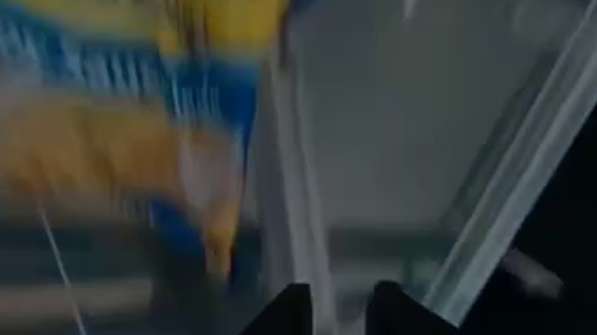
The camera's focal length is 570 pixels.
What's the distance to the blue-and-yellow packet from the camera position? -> I'd say 188 mm.
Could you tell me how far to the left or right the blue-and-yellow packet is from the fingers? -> Looks like 83 mm to the left.
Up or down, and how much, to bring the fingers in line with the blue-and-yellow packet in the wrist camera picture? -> Go 55 mm up.
